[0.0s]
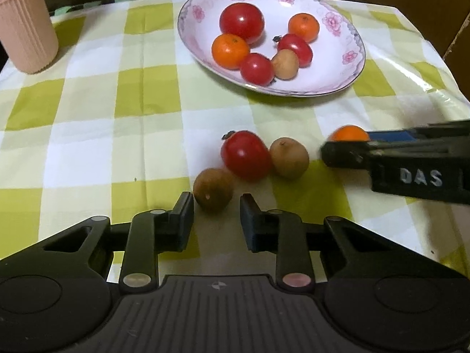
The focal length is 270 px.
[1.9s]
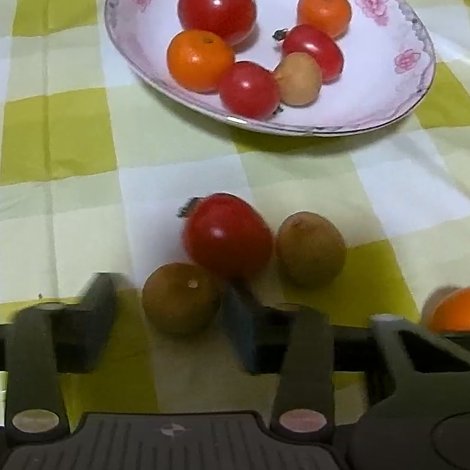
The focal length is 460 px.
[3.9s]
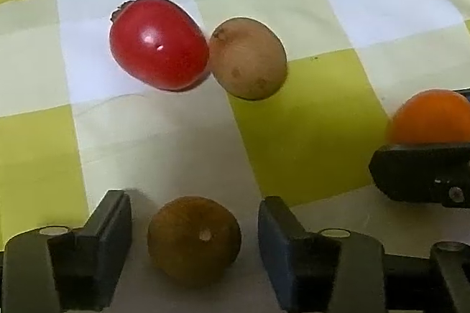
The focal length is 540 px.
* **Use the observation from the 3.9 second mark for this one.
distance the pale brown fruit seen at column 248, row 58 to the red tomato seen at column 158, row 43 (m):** 0.031
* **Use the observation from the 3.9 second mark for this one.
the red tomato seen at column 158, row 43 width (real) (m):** 0.038
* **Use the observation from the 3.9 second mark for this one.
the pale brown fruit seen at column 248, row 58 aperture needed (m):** 0.027
